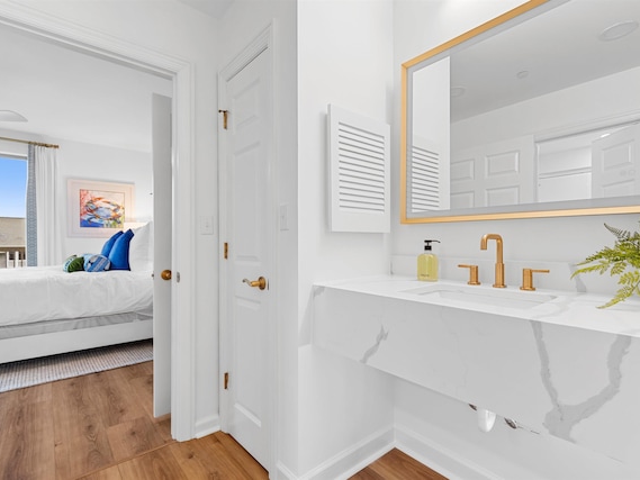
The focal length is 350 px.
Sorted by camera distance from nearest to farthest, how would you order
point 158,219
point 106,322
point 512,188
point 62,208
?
point 512,188
point 158,219
point 106,322
point 62,208

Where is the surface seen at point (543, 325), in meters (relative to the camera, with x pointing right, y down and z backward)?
(0.52, 0.20, -0.79)

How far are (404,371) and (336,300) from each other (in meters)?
0.37

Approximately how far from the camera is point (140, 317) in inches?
141

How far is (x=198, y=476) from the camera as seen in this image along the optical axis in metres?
1.61

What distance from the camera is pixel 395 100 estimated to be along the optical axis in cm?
181

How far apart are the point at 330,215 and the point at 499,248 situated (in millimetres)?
688

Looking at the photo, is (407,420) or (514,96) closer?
(514,96)

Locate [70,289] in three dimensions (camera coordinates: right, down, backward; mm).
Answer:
(-2216, 441, -3204)

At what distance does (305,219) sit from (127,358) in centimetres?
273

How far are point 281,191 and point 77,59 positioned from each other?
7.99 feet

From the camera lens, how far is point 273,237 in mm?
1543

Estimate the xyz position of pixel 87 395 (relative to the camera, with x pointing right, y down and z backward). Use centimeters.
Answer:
(-161, 108, -249)

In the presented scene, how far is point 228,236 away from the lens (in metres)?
1.98

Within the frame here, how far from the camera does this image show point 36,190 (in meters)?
4.82

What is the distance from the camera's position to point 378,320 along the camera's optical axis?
1.18 m

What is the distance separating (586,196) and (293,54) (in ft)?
4.01

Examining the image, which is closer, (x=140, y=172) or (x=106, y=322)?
(x=106, y=322)

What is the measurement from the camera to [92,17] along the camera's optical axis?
1.67 m

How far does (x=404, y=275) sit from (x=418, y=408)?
64 centimetres

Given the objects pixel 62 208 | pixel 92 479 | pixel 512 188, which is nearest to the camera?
pixel 512 188

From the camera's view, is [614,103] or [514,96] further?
[514,96]

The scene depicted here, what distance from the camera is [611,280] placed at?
1117 millimetres
